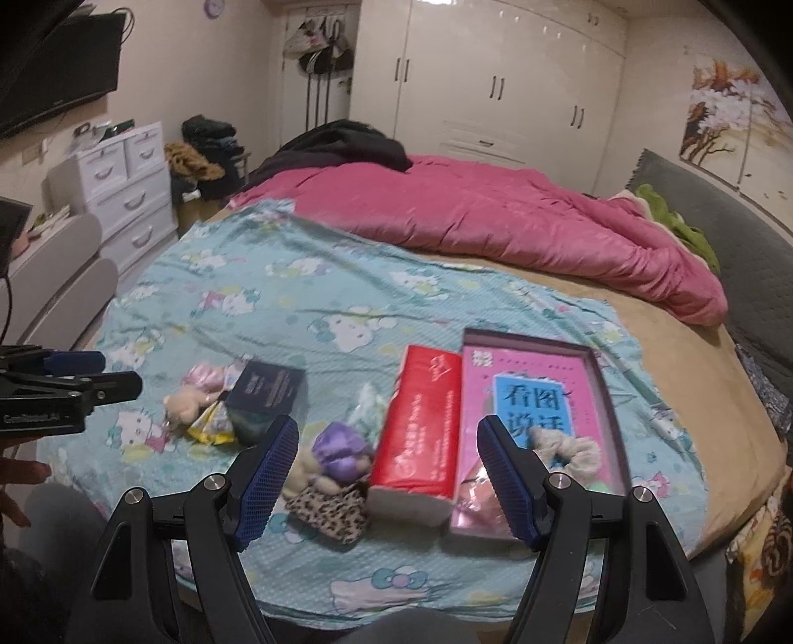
> Estimate the red tissue brick's real width, not how big it looks in the image. (Unit: mm)
69 mm
> Camera distance of the red tissue brick? (Unit: mm)
268 mm
> How far does the red tissue brick located at (422, 426) sit from the grey scrunchie located at (570, 449)? (Unit: mm)
193 mm
> How far from the leopard-print pouch located at (327, 510) is the shallow pink-lined box located at (536, 344)? (Unit: mm)
381 mm
> Estimate how far from the lens the grey scrunchie is. (Unit: mm)
299 mm
> Is it the leopard-print pouch or the shallow pink-lined box that's closer to the camera?
The leopard-print pouch
